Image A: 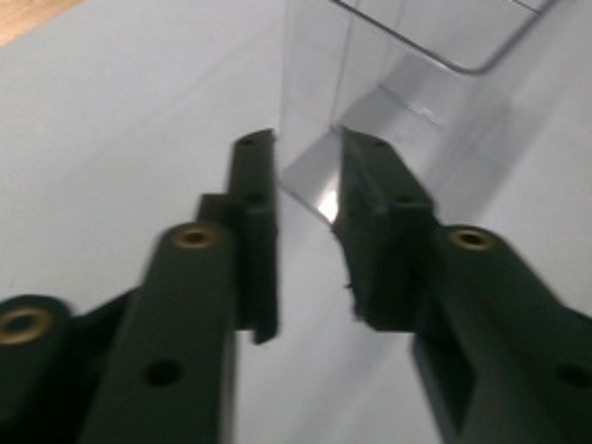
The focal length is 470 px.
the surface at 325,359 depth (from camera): 17 cm.
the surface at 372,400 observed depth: 17 cm.
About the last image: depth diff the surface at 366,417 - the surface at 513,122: -7 cm.
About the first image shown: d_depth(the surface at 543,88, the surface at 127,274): 7 cm.
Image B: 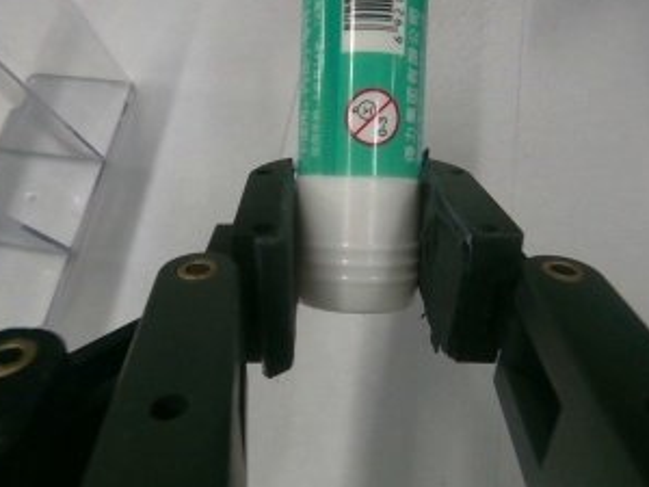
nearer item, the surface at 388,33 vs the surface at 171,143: The surface at 388,33.
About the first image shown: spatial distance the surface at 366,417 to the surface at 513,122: 16 cm.
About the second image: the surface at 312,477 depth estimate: 15 cm.
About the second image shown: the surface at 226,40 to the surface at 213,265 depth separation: 15 cm.
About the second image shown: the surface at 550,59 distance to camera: 20 cm.
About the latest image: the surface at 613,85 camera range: 19 cm.
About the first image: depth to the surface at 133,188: 20 cm.
